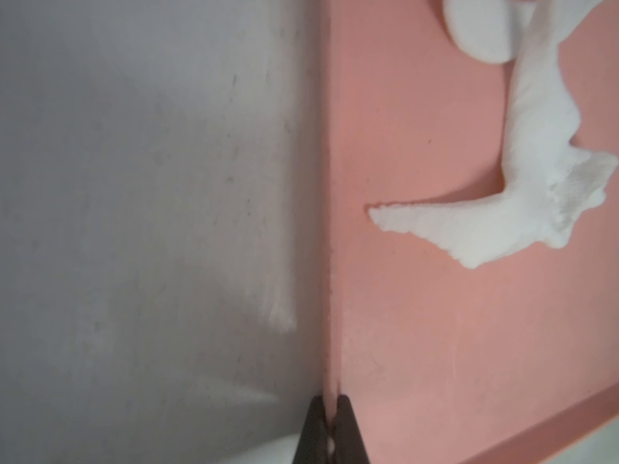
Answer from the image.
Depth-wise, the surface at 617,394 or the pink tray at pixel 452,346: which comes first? The pink tray at pixel 452,346.
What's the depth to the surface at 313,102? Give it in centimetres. Approx. 7.5 cm.
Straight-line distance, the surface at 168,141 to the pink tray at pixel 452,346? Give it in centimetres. Approx. 12.3 cm.
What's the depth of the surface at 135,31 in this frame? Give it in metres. Approx. 0.060 m.
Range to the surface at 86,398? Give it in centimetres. Approx. 6.7 cm.
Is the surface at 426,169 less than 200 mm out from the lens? Yep.
